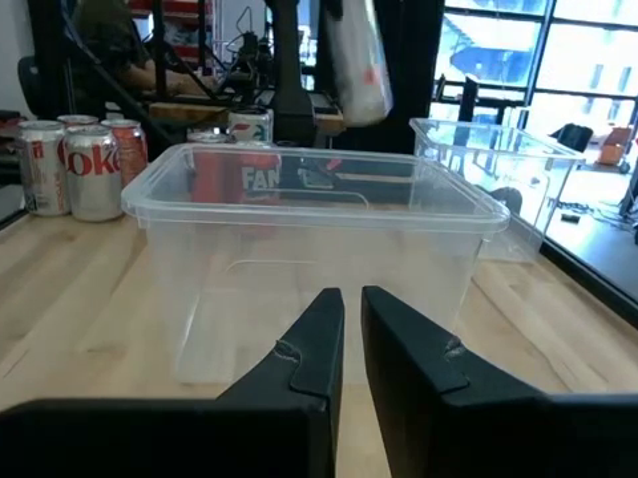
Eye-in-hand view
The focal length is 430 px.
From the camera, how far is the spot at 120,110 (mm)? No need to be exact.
Somewhere near 662 mm.
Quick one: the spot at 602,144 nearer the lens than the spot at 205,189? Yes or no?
No
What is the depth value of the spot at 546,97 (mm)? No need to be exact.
It's 3575 mm away.
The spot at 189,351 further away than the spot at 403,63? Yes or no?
No
